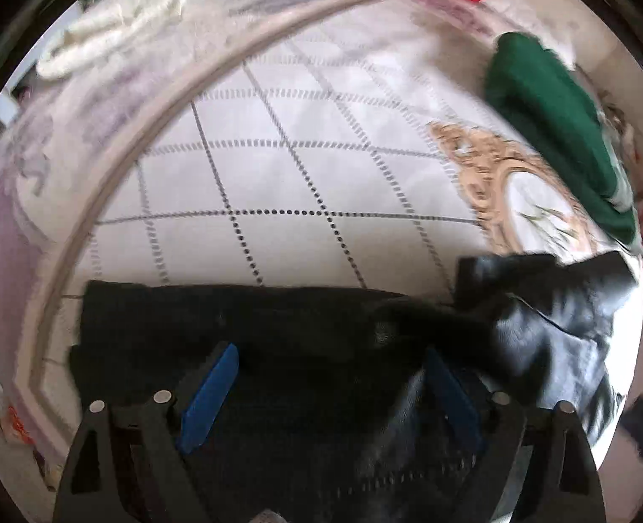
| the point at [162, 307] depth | 12.4 cm |
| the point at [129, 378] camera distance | 10.9 cm |
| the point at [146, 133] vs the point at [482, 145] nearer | The point at [146, 133] |
